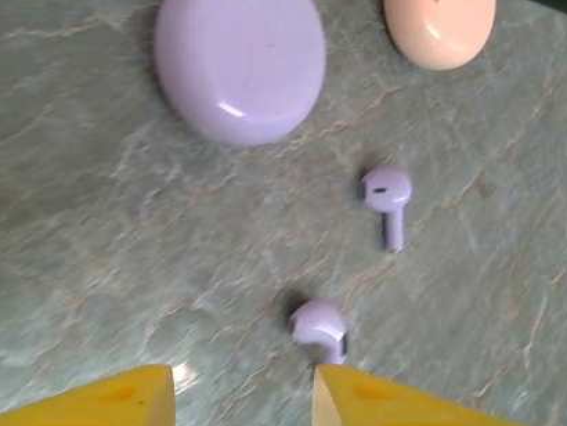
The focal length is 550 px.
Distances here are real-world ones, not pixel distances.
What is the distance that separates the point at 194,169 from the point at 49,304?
0.05 meters

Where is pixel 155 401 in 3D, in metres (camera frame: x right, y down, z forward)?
(-0.018, 0.027, 0.077)

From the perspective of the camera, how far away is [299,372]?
7.04 inches

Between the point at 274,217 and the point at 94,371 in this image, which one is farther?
the point at 274,217

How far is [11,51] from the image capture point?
11.4 centimetres

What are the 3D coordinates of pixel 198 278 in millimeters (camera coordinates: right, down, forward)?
(-24, 18, 151)

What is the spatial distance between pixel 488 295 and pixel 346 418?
0.20 meters

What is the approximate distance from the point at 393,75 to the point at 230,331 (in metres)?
0.11

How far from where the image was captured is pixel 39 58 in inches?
4.63

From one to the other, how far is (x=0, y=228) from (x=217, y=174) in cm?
5.9

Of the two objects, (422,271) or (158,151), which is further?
(422,271)

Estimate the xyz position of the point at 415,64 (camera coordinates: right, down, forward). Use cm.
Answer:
(4.7, -5.4, 19.9)

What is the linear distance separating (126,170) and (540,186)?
218 millimetres

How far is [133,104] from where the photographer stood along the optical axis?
0.439 feet

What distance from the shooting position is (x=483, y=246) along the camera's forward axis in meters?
0.25

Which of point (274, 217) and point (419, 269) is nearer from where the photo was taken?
point (274, 217)

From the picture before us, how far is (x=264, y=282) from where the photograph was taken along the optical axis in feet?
0.55

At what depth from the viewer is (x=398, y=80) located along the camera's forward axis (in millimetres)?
201

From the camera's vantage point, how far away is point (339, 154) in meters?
0.18

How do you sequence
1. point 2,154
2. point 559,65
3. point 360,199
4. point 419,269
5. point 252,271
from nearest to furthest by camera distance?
point 2,154, point 252,271, point 360,199, point 419,269, point 559,65

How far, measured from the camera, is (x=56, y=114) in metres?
0.12

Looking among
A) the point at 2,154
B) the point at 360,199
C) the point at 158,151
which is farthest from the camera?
the point at 360,199
